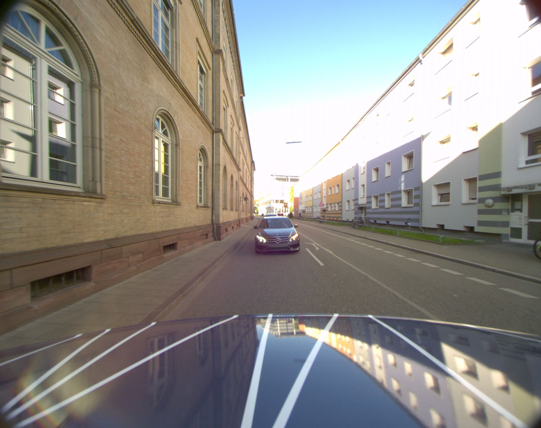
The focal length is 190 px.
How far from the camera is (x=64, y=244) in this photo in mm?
3088

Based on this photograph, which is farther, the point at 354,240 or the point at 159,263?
the point at 354,240

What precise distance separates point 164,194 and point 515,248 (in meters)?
14.2

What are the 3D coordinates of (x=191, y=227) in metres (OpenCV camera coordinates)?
(-3.21, 0.54, 7.85)

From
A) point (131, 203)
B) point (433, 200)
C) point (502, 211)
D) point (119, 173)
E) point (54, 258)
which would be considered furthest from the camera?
point (433, 200)

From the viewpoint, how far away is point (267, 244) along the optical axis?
24.1 ft

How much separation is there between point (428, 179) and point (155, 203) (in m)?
15.6

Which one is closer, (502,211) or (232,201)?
(502,211)

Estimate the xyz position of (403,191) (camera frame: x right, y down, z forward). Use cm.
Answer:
(1033, -175, 1520)

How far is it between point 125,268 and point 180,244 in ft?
8.12

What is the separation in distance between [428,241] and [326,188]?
26.3 meters

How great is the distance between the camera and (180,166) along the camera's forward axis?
694 centimetres

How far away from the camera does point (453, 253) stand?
799cm

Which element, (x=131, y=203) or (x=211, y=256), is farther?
(x=211, y=256)

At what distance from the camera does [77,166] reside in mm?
3477

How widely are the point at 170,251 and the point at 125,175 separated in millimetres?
2898

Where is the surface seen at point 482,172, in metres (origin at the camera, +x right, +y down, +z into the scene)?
(10.29, -2.03, 9.49)

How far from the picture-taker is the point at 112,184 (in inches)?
160

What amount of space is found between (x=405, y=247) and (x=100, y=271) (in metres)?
11.4

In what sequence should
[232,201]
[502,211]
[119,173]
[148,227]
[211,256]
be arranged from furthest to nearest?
[232,201] → [502,211] → [211,256] → [148,227] → [119,173]

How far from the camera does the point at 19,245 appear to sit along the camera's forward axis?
2.54m

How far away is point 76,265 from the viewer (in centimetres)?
320

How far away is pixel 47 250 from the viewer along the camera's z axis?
2.87 metres
